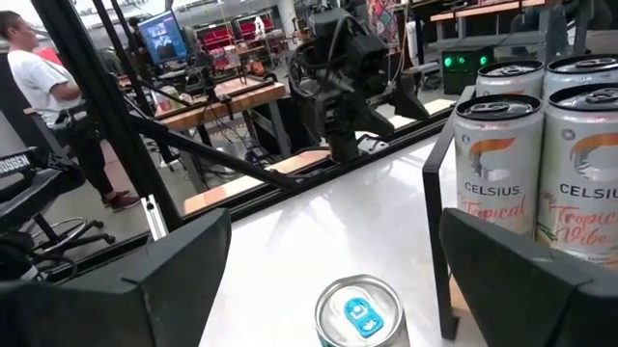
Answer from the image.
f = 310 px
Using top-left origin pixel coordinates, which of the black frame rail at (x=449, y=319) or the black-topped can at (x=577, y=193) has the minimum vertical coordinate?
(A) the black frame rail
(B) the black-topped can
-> B
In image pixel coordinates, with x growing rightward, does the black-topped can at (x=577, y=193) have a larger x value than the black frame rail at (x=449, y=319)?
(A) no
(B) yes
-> B
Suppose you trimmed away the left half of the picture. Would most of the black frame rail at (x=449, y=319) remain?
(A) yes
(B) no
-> A
